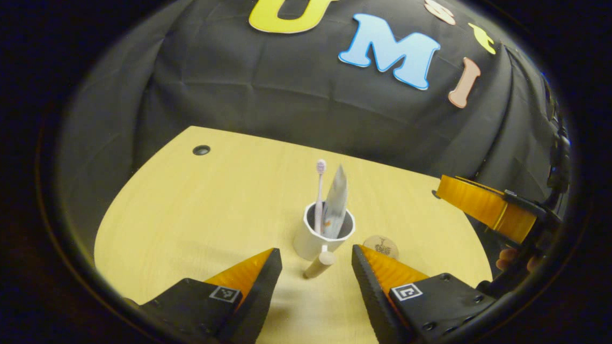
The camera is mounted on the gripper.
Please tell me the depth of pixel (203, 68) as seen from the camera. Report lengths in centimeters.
46.0 cm
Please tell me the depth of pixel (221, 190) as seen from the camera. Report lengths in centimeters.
33.7 cm
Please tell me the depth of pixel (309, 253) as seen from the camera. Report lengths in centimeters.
23.9 cm
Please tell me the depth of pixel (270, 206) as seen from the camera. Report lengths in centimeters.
33.5 cm
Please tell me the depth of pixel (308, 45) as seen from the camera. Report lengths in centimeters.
42.0 cm
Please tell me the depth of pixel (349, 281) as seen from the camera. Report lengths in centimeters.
22.7 cm
